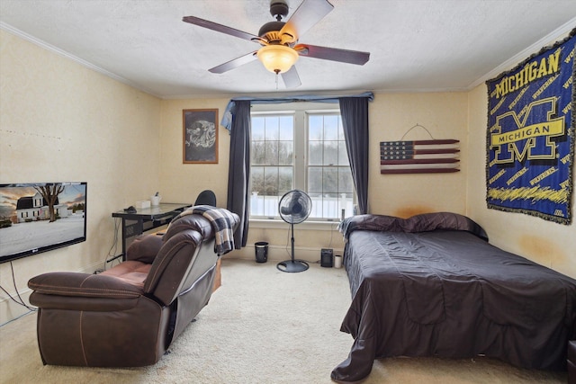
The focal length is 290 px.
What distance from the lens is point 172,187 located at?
4.47 m

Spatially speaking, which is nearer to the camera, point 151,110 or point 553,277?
point 553,277

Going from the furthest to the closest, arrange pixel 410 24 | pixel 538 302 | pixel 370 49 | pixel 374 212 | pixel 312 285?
1. pixel 374 212
2. pixel 312 285
3. pixel 370 49
4. pixel 410 24
5. pixel 538 302

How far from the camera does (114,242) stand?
3.59 m

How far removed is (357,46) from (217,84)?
6.31 feet

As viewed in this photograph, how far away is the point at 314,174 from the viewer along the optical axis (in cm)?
429

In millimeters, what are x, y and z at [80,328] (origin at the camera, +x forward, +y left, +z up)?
(1737, 1255, -827)

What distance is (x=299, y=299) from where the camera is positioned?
297 centimetres

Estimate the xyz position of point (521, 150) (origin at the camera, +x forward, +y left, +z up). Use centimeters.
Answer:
(275, -223, 40)

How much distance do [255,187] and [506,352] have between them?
341 centimetres

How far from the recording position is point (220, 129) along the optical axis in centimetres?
434

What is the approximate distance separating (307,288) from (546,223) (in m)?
2.32

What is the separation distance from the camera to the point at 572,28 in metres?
2.21

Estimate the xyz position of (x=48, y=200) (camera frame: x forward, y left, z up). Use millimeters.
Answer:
(2617, 2186, -82)

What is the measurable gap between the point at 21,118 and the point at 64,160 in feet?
1.71

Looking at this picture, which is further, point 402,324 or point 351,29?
point 351,29

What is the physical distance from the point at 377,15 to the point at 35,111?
305 centimetres

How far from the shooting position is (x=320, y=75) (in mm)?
3387

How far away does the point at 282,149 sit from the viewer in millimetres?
4348

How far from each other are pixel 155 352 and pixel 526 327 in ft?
7.73

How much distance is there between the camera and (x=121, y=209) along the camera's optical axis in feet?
12.0

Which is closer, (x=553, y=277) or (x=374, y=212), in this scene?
(x=553, y=277)

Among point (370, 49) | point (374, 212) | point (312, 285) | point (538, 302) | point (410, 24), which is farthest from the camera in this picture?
point (374, 212)
